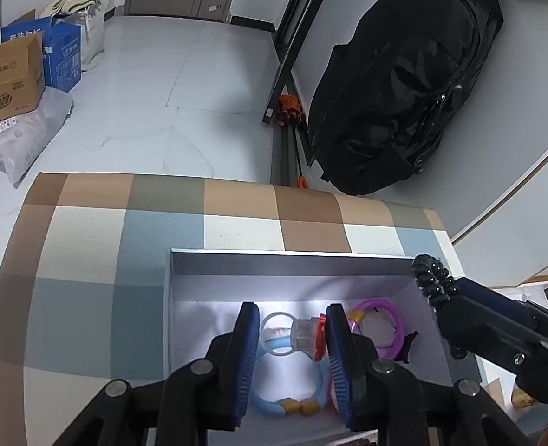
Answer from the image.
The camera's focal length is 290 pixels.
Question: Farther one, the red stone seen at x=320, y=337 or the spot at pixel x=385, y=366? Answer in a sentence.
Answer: I think the red stone seen at x=320, y=337.

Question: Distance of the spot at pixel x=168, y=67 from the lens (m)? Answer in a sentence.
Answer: It's 1.180 m away.

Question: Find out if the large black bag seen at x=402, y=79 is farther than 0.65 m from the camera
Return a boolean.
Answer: false

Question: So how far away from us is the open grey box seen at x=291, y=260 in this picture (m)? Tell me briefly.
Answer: 0.150 m, roughly.

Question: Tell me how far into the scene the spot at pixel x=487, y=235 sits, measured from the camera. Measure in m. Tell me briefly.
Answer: About 0.411 m.

